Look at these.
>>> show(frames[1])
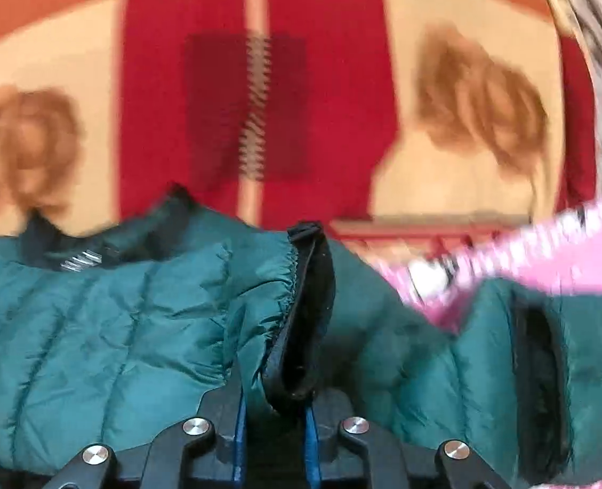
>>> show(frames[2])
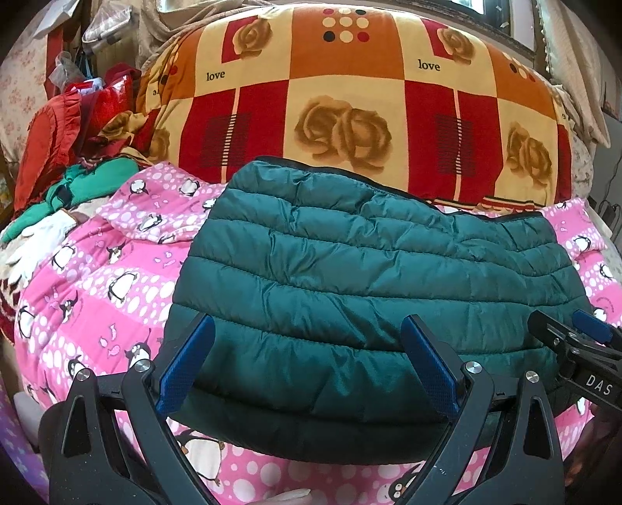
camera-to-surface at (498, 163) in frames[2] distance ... 0.403 m
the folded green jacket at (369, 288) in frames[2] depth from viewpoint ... 0.155 m
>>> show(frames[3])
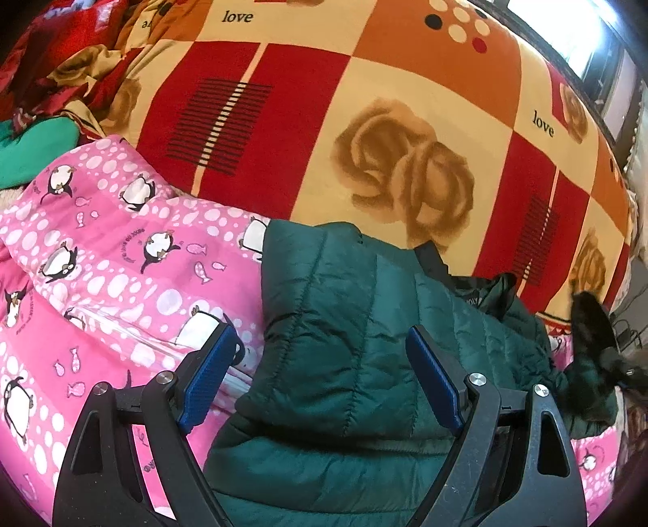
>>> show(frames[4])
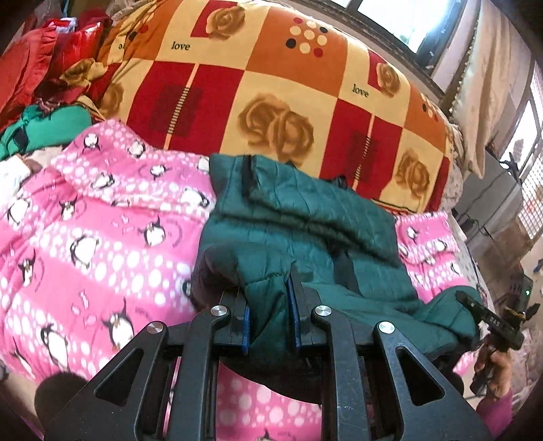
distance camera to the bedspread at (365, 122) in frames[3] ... 0.268 m
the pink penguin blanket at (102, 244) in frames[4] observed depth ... 0.219 m
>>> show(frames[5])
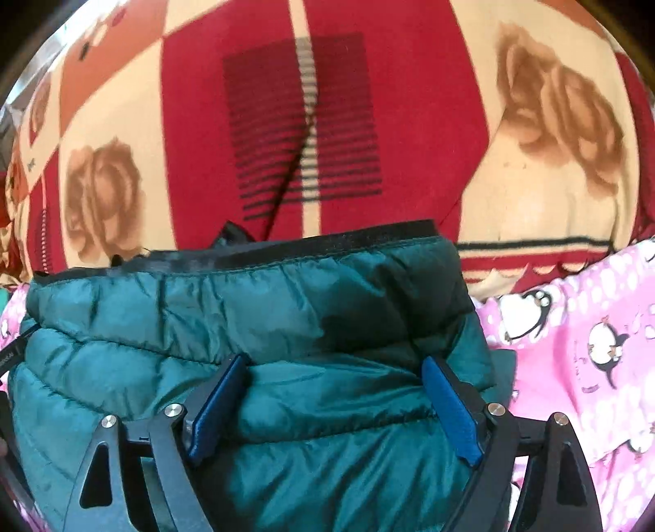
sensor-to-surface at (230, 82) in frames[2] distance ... 0.456 m
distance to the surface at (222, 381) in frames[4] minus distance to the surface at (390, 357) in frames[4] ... 0.120 m
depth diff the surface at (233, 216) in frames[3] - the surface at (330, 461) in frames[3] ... 0.150 m
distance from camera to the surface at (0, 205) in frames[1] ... 0.235 m
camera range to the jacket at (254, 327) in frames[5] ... 0.108 m
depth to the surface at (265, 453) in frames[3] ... 0.108 m
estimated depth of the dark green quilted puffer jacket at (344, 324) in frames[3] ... 0.158 m
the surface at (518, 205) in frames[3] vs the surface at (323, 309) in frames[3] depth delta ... 0.124 m
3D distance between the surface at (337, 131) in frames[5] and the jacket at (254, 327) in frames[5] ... 0.136 m
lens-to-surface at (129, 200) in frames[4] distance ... 0.286 m
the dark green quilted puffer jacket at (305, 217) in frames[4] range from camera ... 0.335 m
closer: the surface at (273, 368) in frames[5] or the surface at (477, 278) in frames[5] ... the surface at (273, 368) in frames[5]
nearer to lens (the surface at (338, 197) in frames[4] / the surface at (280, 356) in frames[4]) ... the surface at (280, 356) in frames[4]
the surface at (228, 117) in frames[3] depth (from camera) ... 0.271 m
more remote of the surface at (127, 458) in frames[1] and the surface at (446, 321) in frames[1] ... the surface at (446, 321) in frames[1]
